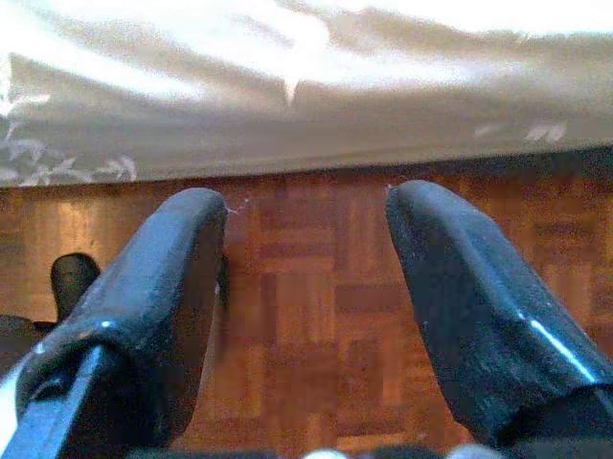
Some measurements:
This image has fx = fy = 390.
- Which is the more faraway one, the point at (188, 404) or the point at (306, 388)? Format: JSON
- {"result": "point at (306, 388)"}
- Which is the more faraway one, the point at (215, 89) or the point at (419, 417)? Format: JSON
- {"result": "point at (419, 417)"}
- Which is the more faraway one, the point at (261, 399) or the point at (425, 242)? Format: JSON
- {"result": "point at (261, 399)"}
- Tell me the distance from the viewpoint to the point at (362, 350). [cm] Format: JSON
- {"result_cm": 72.8}
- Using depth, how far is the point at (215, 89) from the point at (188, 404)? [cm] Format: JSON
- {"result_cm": 25.6}
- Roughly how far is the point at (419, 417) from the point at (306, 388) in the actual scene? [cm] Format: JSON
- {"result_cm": 23.1}
